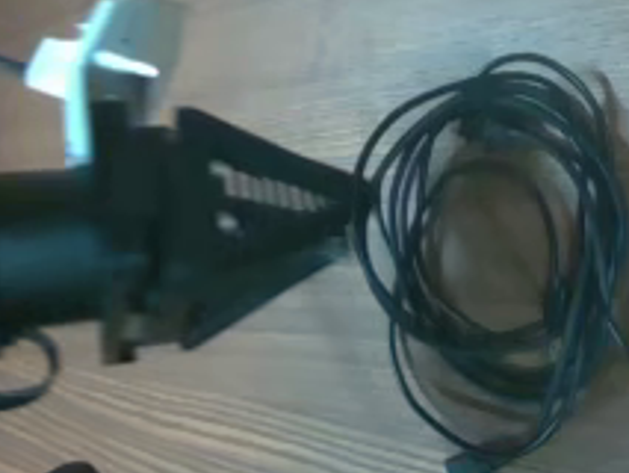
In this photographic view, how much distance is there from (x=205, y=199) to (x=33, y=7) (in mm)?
487

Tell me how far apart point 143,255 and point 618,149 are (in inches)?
7.10

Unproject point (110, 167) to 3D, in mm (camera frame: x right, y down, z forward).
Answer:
(-63, -23, 327)

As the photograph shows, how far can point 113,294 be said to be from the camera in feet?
1.092

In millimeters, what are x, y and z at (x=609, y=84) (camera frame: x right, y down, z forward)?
(118, -61, 370)

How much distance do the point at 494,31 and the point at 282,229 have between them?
140 mm

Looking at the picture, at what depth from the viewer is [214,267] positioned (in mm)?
342

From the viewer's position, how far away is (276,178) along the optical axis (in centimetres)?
36.3

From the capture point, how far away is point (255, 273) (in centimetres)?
36.3

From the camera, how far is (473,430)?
40.9 centimetres

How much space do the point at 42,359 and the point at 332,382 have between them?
277mm

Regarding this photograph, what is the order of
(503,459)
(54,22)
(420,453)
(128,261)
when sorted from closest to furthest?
(128,261) < (503,459) < (420,453) < (54,22)

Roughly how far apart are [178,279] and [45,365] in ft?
1.228

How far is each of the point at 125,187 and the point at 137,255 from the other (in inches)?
0.87

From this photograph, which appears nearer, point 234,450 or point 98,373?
point 234,450

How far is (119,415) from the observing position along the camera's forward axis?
61.8 cm

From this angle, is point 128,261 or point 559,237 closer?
point 128,261

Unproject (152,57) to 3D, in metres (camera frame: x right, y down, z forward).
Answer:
(-0.061, -0.070, 0.388)

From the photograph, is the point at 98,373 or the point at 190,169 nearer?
the point at 190,169

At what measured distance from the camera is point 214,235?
341 mm

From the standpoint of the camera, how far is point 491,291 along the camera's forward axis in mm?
408

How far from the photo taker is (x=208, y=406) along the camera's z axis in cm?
55.2

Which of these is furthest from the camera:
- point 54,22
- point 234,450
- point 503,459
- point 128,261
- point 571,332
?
point 54,22
